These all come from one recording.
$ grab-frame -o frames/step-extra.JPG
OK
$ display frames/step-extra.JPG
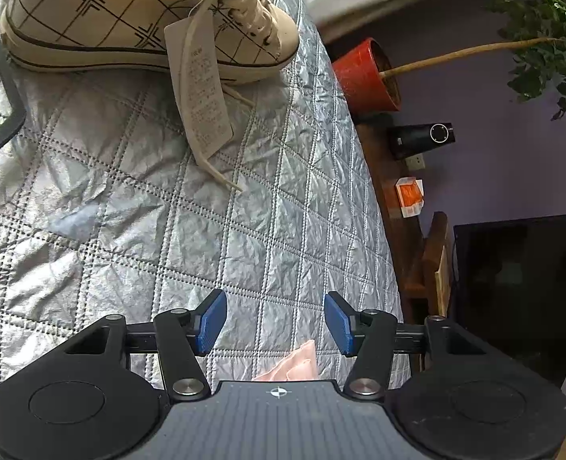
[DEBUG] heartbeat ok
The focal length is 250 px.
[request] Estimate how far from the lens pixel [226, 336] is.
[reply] I'd say 8.0 inches.
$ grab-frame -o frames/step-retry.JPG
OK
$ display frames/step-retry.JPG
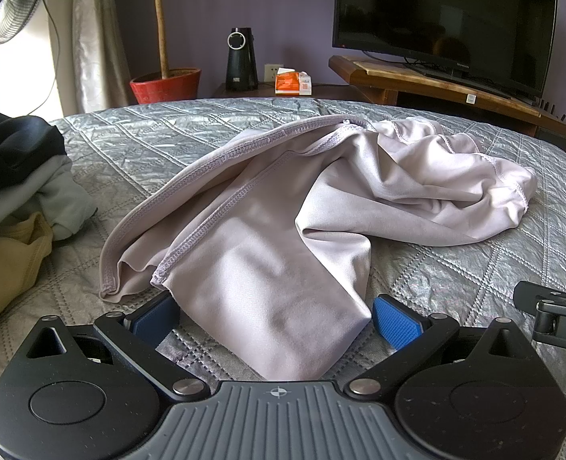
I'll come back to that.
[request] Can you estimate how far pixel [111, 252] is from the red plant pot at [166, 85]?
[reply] That's roughly 25.1 inches.
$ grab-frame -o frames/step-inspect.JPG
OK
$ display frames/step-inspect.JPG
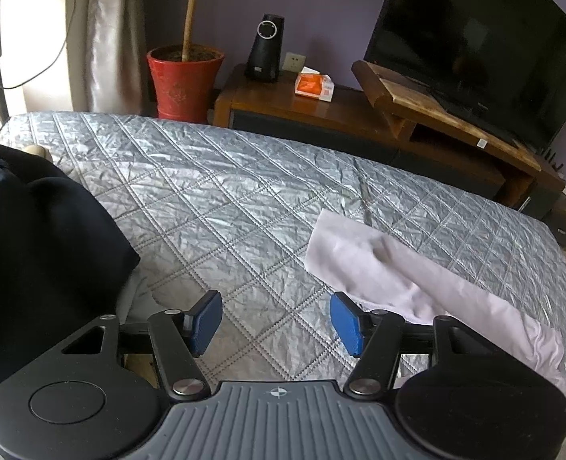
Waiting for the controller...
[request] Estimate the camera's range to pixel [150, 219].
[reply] That's 9.5 inches.
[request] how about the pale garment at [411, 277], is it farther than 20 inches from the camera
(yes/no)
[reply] no
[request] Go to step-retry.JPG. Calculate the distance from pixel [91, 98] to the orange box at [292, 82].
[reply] My estimate is 30.4 inches.
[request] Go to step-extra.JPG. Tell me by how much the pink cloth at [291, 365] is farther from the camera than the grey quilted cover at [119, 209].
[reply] The pink cloth at [291, 365] sits 4.3 inches further back.
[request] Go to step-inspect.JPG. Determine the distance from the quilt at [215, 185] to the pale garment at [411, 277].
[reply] Best guess: 9.7 inches.
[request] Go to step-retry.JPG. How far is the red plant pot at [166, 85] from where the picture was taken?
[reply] The depth is 22.0 inches.
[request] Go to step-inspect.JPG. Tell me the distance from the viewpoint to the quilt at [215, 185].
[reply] About 11.4 inches.
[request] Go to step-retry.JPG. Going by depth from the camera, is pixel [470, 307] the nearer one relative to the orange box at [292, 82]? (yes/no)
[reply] yes
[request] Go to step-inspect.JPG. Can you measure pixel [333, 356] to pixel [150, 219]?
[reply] About 8.4 inches.
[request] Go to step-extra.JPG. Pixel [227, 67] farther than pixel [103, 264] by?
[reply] Approximately 1.9 inches.
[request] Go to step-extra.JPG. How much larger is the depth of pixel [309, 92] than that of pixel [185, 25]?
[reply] The gap is 7.9 inches.
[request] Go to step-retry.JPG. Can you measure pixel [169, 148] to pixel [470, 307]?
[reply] Roughly 13.5 inches in a straight line.
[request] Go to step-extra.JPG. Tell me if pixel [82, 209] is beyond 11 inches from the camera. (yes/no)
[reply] no
